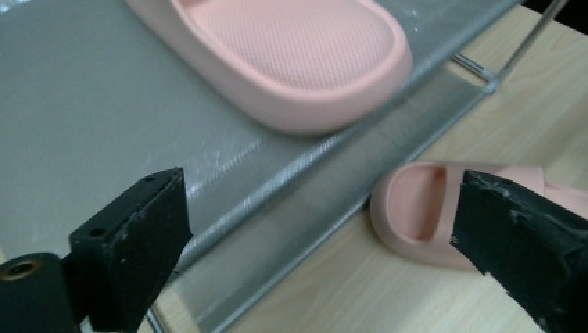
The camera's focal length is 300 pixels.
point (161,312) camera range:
29 centimetres.
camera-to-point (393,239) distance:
28 centimetres.
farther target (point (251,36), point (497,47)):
Point (497,47).
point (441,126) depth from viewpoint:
36 centimetres.
